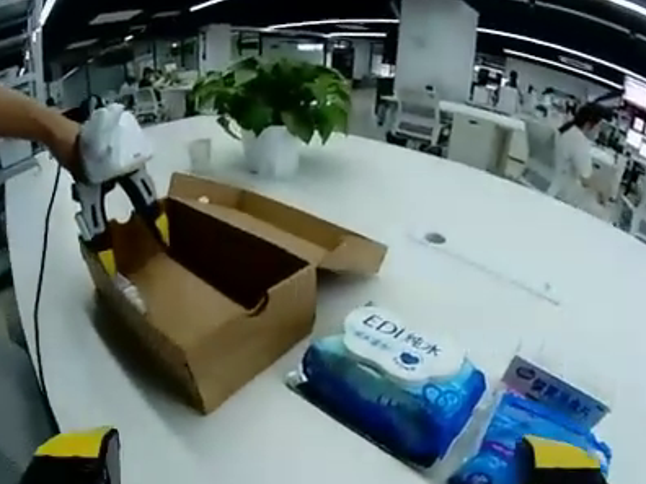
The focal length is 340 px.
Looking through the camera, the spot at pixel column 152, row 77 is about 5330 millimeters away.
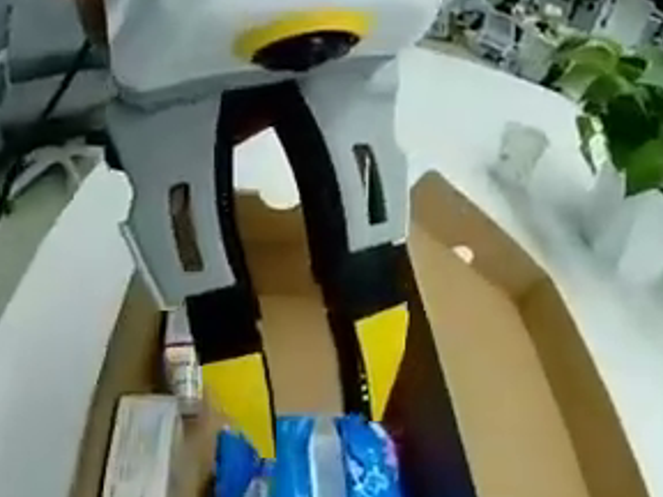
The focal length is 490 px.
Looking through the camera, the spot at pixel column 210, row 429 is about 262 millimeters away.
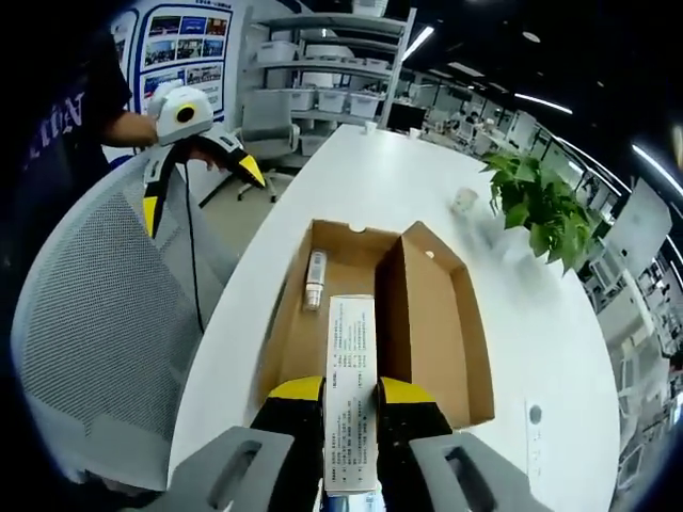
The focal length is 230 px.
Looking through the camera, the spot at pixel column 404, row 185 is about 721 millimeters away.
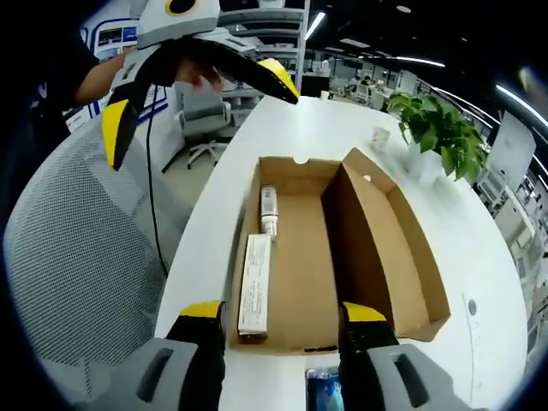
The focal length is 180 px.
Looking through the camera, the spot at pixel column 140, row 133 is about 1209 millimeters away.
